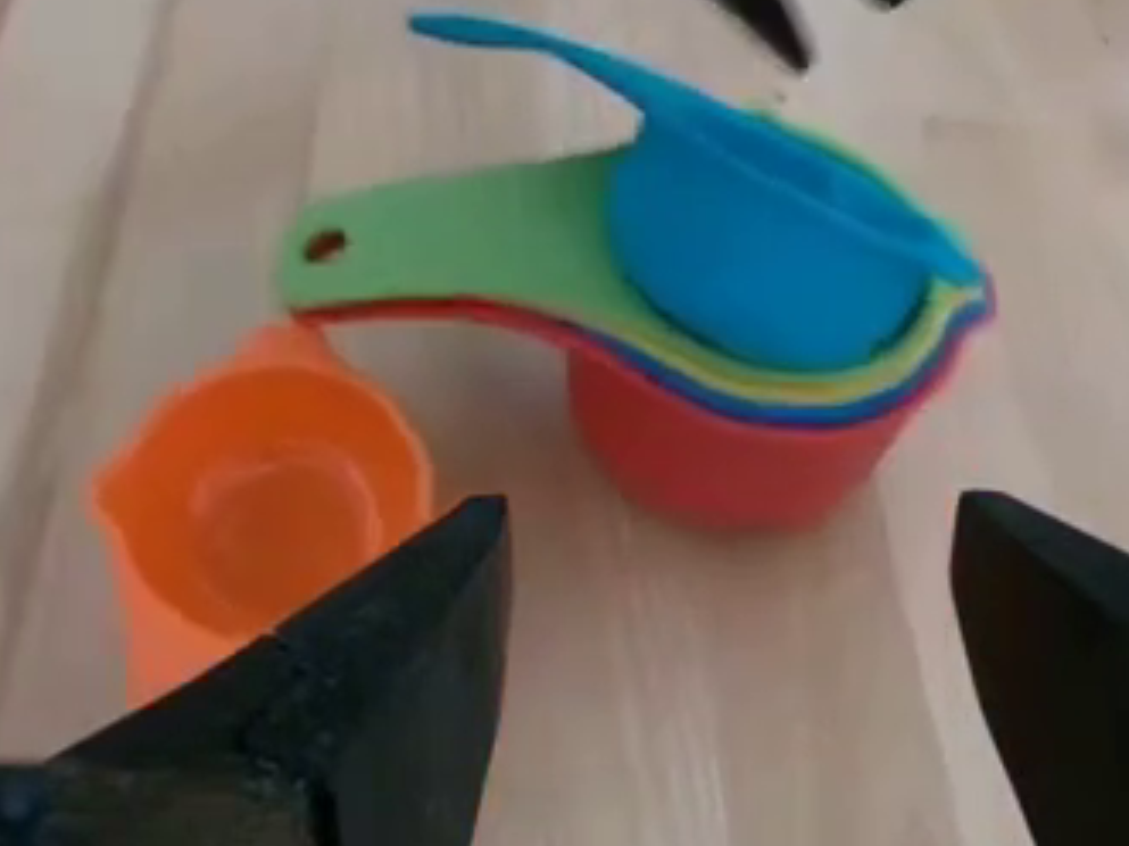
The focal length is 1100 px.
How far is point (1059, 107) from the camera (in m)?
0.37
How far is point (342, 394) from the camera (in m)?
0.23
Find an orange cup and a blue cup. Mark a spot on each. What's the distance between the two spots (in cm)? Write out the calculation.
Orange cup: at (250, 509), depth ≈ 23.0 cm
Blue cup: at (772, 240), depth ≈ 20.3 cm
Gap across the image ≈ 11.8 cm
Depth gap = 23.0 − 20.3 = 2.7 cm
Distance = √(gap across the image² + depth gap²) = √(11.8² + 2.7²) = 12.1 cm
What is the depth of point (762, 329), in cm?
20.6
